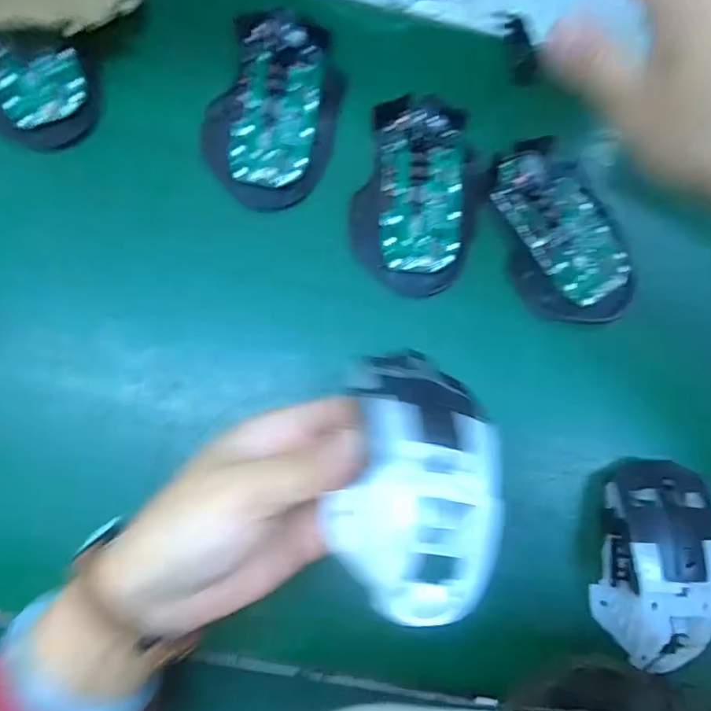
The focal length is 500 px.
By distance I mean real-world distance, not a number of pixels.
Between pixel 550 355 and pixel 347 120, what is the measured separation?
0.195m

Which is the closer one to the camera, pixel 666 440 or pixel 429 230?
pixel 429 230

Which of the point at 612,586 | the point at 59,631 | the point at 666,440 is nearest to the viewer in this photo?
the point at 59,631

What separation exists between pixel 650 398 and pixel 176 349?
311mm

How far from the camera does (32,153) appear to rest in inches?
12.09

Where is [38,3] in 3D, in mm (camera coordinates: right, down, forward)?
(-173, -191, 296)

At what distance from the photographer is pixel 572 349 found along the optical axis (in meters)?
0.329

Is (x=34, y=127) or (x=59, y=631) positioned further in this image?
(x=34, y=127)

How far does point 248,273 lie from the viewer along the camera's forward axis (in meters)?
0.310

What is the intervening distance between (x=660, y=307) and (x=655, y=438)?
90 mm

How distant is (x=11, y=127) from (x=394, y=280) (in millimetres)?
238

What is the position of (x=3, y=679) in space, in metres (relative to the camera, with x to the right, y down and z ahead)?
(-0.142, 0.131, 0.194)

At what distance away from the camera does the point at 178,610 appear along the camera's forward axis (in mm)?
193

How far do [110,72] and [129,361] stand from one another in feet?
0.569

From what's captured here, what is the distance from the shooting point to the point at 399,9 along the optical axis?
0.341 m

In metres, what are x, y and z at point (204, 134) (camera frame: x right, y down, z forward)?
(-0.091, -0.132, 0.318)

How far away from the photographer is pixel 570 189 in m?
0.316

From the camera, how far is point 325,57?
0.327 metres

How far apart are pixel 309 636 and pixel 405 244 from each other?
244 millimetres

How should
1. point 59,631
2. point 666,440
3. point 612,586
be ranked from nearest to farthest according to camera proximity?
point 59,631
point 612,586
point 666,440

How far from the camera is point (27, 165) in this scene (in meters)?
0.305

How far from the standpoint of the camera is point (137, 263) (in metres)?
0.309

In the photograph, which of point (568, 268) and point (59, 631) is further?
point (568, 268)
